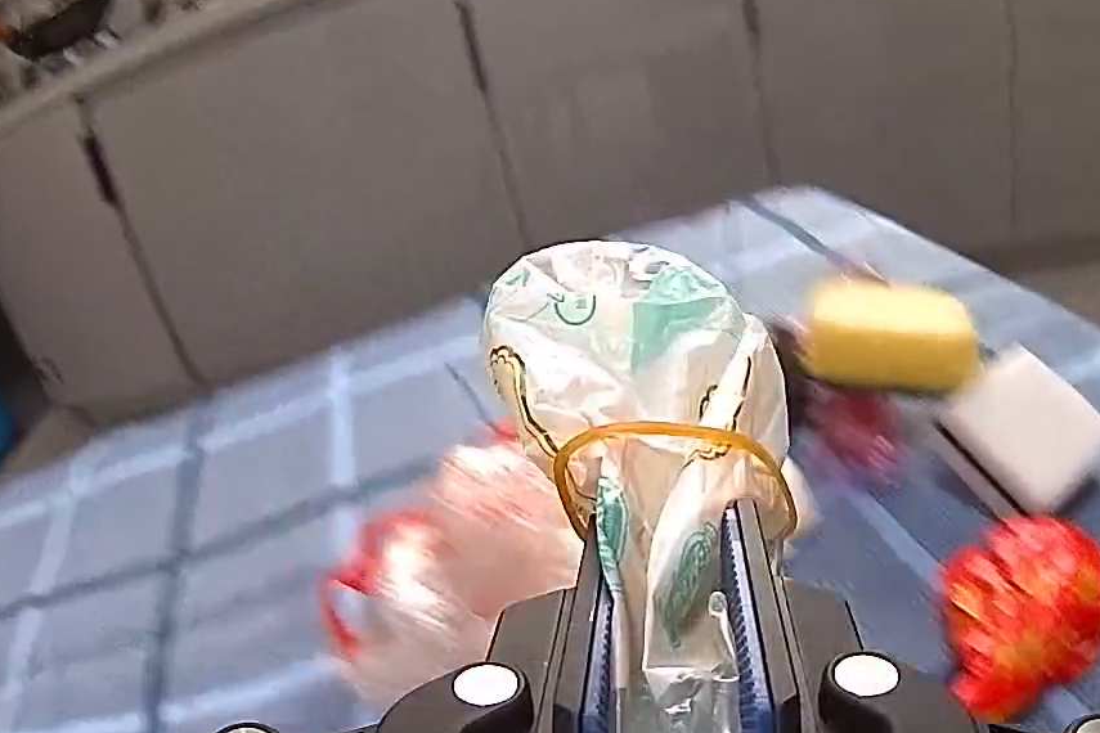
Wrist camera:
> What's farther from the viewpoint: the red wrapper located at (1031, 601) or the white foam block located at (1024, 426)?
The white foam block
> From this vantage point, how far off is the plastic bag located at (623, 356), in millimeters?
149 millimeters
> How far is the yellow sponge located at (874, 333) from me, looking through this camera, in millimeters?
301 millimeters
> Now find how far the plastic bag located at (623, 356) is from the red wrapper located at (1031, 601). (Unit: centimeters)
15.3 centimeters
